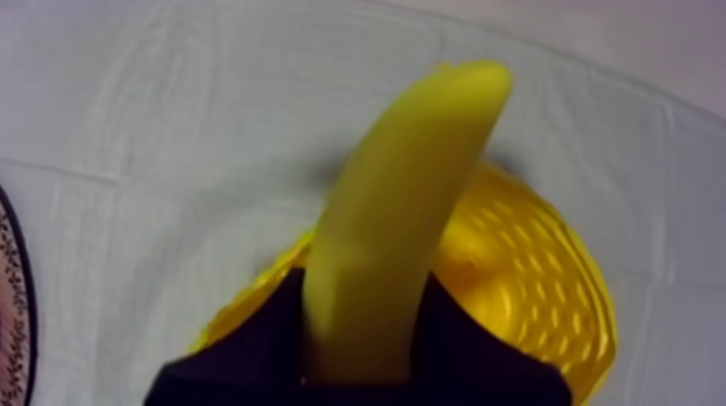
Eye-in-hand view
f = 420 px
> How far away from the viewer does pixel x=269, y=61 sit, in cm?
about 30.6 centimeters
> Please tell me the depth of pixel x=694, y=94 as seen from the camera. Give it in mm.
about 314 millimeters
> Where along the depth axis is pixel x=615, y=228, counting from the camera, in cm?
about 30.6 centimeters
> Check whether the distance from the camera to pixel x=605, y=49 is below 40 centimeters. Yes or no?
yes
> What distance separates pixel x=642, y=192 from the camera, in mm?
about 312 millimeters
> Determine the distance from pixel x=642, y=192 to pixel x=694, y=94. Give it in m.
about 0.126 meters
